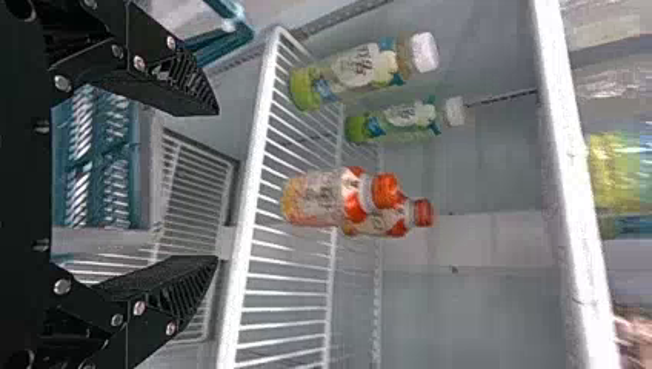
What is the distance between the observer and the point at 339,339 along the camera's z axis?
610mm

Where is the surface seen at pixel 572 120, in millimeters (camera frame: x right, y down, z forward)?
(153, -39, 209)

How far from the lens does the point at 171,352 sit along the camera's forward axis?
0.704 m

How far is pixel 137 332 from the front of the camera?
0.360 ft

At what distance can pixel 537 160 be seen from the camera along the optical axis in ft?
1.731

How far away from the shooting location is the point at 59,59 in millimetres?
99

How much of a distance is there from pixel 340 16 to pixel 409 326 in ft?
1.600

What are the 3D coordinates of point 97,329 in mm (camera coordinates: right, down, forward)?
(-69, 43, 98)

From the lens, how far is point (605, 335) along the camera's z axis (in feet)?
0.566

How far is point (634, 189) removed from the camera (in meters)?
0.225

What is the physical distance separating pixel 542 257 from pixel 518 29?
1.031ft

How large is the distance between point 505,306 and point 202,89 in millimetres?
516

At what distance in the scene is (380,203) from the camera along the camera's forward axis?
34.5 cm

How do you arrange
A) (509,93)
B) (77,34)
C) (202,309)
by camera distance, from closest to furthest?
(77,34), (509,93), (202,309)

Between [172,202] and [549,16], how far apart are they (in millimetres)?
756

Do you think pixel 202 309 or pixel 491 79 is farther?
pixel 202 309

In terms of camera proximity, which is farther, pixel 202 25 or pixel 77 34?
pixel 202 25

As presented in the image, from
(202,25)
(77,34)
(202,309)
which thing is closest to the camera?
(77,34)

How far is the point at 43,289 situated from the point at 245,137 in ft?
2.303

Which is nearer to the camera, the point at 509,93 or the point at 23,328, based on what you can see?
the point at 23,328

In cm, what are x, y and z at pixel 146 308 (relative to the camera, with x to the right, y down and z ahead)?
(-6.3, 4.3, 11.4)

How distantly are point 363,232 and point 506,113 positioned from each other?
0.330 m

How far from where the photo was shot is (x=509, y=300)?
0.493 metres
